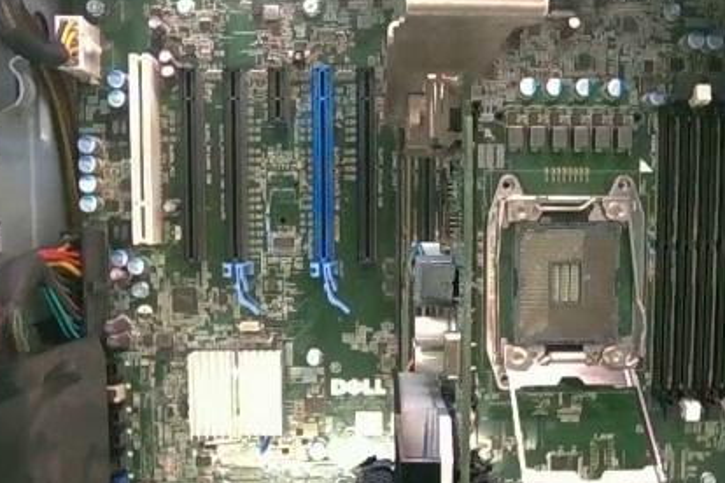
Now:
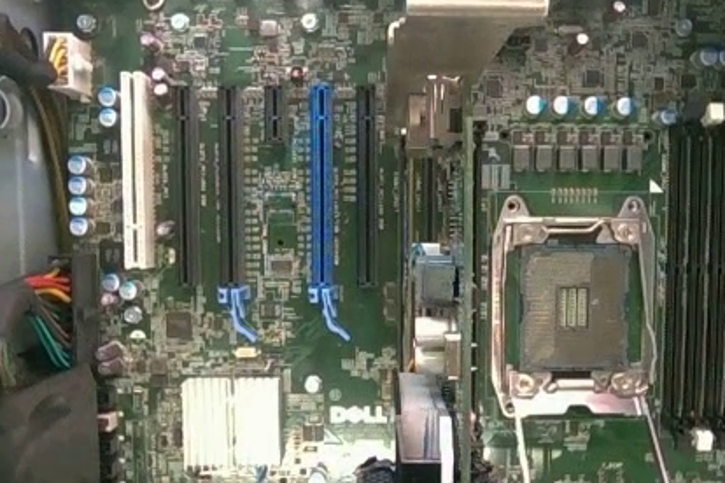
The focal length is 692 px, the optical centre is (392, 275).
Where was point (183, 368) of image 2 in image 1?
[188, 341]
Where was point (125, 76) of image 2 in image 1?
[133, 58]
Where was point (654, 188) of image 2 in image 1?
[643, 167]
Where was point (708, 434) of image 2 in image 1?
[696, 405]
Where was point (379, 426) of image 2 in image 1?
[378, 398]
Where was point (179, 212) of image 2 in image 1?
[185, 191]
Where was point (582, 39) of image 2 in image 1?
[574, 23]
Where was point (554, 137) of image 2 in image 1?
[547, 118]
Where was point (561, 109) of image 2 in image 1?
[554, 91]
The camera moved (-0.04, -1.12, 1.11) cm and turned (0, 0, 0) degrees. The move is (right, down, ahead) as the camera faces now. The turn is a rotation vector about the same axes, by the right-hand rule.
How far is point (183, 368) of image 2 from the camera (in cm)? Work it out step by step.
Same point in image 1: (188, 341)
Lens distortion: small
With the camera's turn undone = (188, 341) rotated by (0, 0, 0) degrees = (188, 341)
Shift in y = 341 - 368 = -27 px
Pixels from centre = 341 - 275 = 66 px
Depth = (focal length * move down - pixels from centre * move ahead) / shift = (692 * (-1.12) - 66 * 1.11) / (-27) = (-775.04 - 73.26) / (-27) = -848.3 / (-27) = 31.4 cm
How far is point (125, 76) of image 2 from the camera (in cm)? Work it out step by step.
Same point in image 1: (133, 58)
Lens distortion: small
With the camera's turn undone = (133, 58) rotated by (0, 0, 0) degrees = (133, 58)
Shift in y = 58 - 76 = -18 px
Pixels from centre = 58 - 275 = -217 px
Depth = (focal length * move down - pixels from centre * move ahead) / shift = (692 * (-1.12) - (-217) * 1.11) / (-18) = (-775.04 - (-240.87)) / (-18) = -534.17 / (-18) = 29.7 cm
